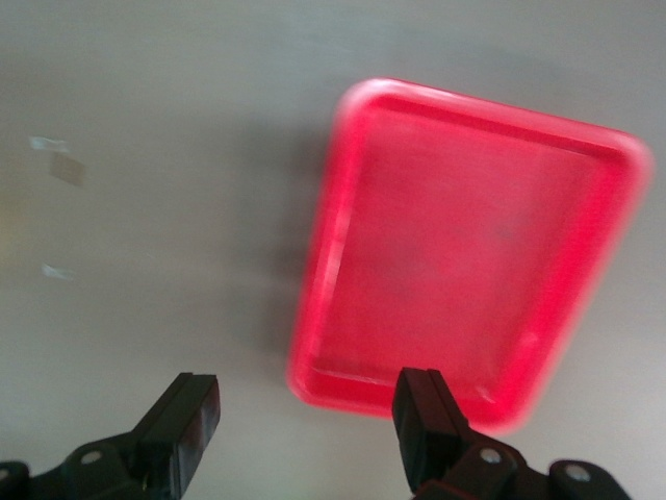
Q: Along the viewing direction, how far away is point [338, 384] in metres?
A: 0.445 metres.
Q: how far away is point [597, 432] from the camera in this shot
Use metres.
A: 0.484 metres.
Q: Is the distance from the camera to point [63, 225] greater than the distance to point [546, 121]? Write 1 for yes and 0 for no.
A: 1
Q: Along the viewing direction, how far away is point [298, 88] in metres?
A: 0.345 metres.
Q: Tell me the distance between the camera and point [349, 153]. Use metres.
A: 0.345 metres.
Q: how far away is point [455, 79] from the camera in this shot
Use metres.
A: 0.340 metres.
